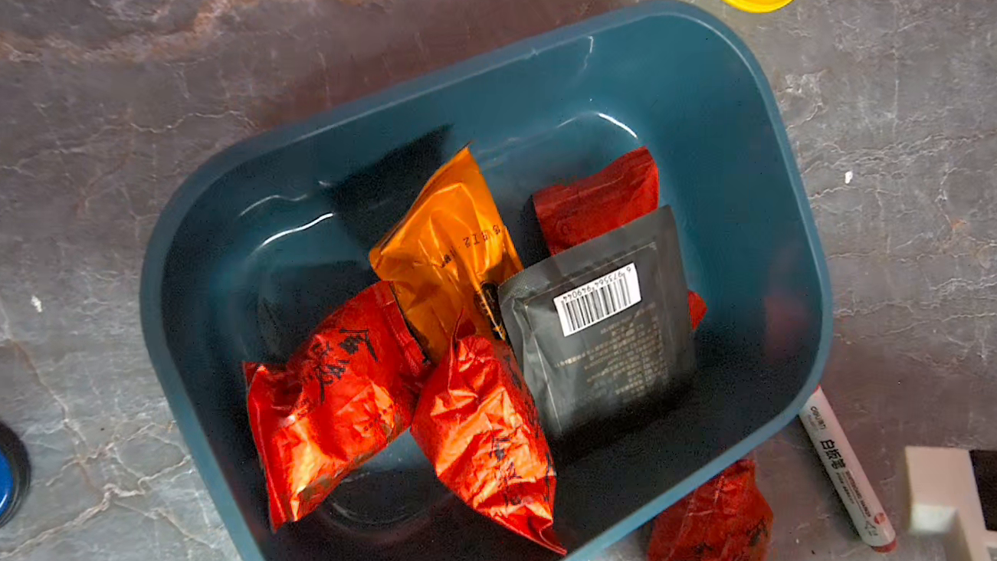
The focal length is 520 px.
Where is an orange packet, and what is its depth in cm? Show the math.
Location: (447, 251)
Edges: (392, 286), (507, 229)
Span in pixels = √((507 − 392)² + (286 − 229)²) = 128 px
Physical span ≈ 4.9 cm
Distance from the camera = focal length × physical span / span in pixels = 520 × 4.9 / 128 = 19.9 cm
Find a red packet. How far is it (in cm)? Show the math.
Location: (329, 405)
Edges: (257, 451), (421, 349)
Span in pixels = √((421 − 257)² + (451 − 349)²) = 193 px
Physical span ≈ 6.8 cm
Distance from the camera = focal length × physical span / span in pixels = 520 × 6.8 / 193 = 18.3 cm
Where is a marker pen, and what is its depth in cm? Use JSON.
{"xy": [840, 462], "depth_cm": 28.7}
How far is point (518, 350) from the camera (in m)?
0.204
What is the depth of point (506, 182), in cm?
24.4
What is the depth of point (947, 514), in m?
0.198
